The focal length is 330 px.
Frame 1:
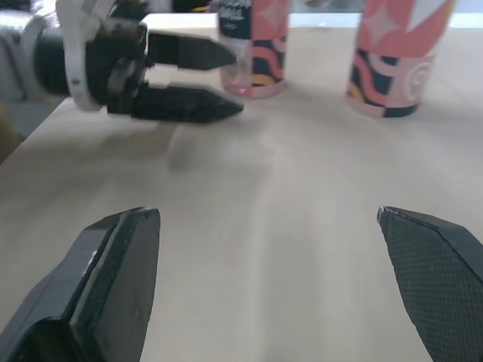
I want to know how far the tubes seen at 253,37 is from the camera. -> 0.280 metres
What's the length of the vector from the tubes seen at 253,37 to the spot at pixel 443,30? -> 0.145 metres
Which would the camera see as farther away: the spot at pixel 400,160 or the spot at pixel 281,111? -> the spot at pixel 281,111
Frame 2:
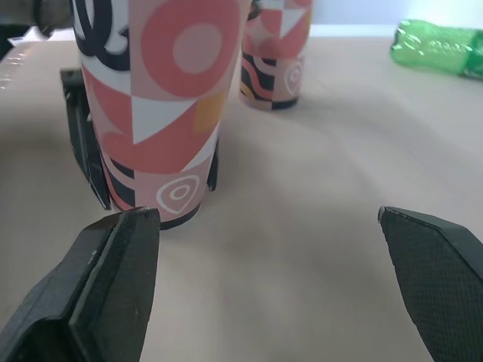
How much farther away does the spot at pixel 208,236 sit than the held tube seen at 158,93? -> 0.065 metres
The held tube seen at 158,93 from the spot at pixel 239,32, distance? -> 0.036 metres
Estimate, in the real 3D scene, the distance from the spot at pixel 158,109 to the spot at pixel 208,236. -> 0.084 metres
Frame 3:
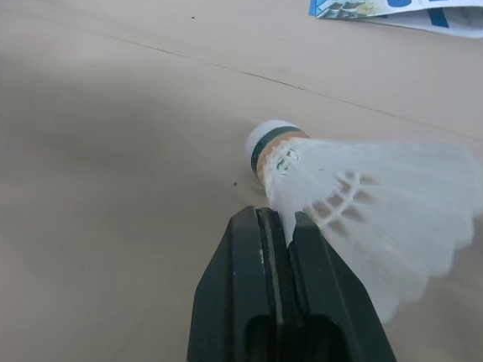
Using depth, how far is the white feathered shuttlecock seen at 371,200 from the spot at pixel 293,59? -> 0.099 metres
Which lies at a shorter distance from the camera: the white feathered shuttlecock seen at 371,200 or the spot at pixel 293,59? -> the white feathered shuttlecock seen at 371,200
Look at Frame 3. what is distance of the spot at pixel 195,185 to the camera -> 0.123 metres
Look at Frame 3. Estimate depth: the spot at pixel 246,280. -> 0.061 metres
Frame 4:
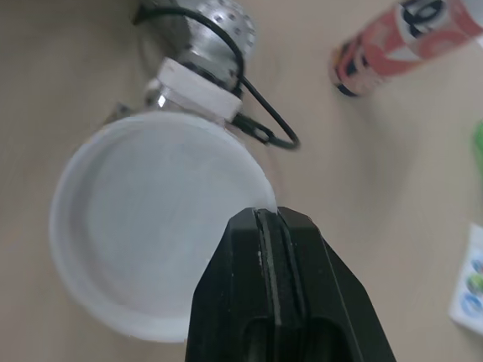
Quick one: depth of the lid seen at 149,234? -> 0.108 metres
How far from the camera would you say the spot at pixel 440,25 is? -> 0.266 metres
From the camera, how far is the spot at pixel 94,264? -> 0.103 metres
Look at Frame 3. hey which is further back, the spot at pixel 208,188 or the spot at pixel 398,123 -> the spot at pixel 398,123
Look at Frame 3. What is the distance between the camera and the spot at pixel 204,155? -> 0.132 metres
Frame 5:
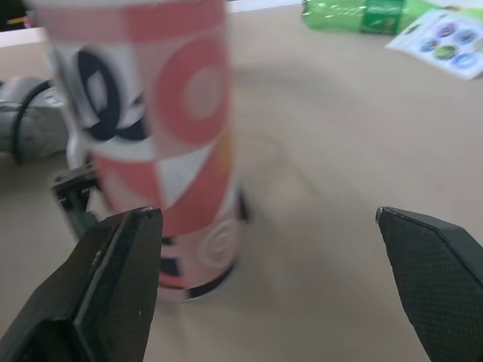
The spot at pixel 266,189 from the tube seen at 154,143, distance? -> 0.128 metres
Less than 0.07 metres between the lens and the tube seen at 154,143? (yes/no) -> no
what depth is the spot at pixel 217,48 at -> 0.119 metres
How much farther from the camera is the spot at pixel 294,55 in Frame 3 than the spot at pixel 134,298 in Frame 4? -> 0.081 metres
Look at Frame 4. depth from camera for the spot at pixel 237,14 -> 0.253 metres
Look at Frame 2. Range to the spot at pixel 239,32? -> 0.118 metres
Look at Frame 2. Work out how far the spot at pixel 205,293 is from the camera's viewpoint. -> 0.152 metres
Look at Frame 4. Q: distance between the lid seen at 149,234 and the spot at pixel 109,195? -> 0.018 metres
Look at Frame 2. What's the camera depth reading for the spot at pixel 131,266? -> 0.072 metres
